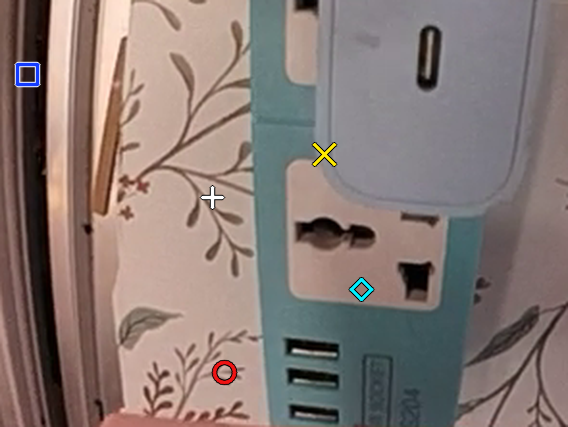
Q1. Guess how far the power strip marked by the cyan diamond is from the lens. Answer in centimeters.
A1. Roughly 14.3cm.

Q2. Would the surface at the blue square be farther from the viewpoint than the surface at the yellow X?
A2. yes

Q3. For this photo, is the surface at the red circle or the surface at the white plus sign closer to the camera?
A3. The surface at the white plus sign is closer.

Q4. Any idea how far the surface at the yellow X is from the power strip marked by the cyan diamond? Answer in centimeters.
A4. Around 6.4cm.

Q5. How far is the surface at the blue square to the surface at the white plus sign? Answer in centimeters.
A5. Straight line: 7.3cm.

